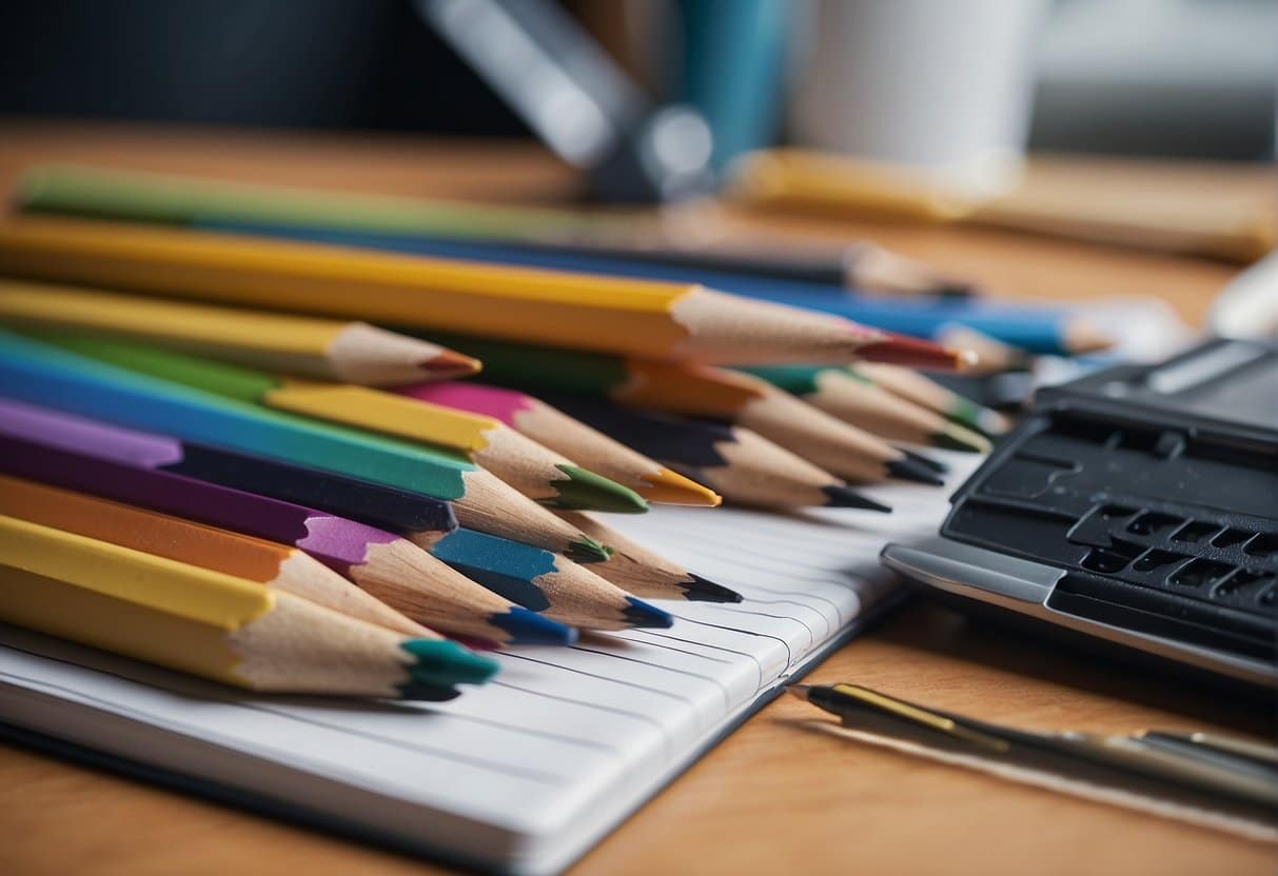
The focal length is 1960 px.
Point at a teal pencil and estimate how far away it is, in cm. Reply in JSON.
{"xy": [542, 580], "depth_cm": 16.4}
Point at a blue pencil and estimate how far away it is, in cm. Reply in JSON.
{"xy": [792, 293], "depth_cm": 26.7}
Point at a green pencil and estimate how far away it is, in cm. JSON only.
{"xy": [381, 420], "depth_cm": 18.8}
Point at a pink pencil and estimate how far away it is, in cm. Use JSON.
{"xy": [566, 439], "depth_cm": 18.4}
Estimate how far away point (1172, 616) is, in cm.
16.2
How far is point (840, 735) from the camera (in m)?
0.161
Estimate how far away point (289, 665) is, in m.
0.156
